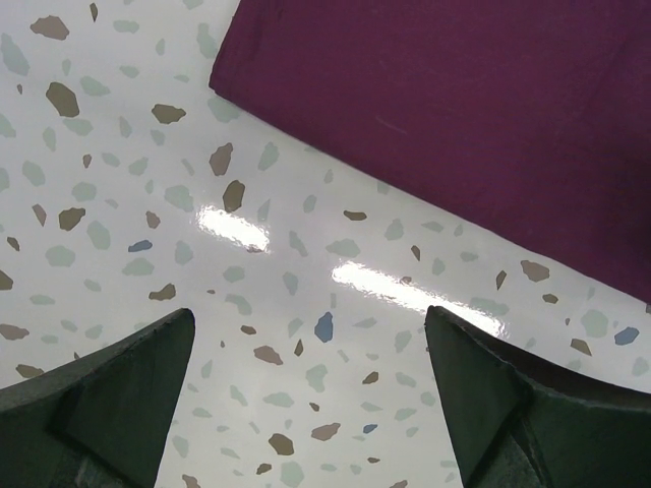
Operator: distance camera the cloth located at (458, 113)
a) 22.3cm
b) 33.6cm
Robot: a) 22.3cm
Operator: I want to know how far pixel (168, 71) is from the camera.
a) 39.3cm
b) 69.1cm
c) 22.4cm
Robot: c) 22.4cm
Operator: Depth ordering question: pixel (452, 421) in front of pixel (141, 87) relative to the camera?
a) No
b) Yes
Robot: b) Yes
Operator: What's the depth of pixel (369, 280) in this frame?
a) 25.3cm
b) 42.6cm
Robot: a) 25.3cm
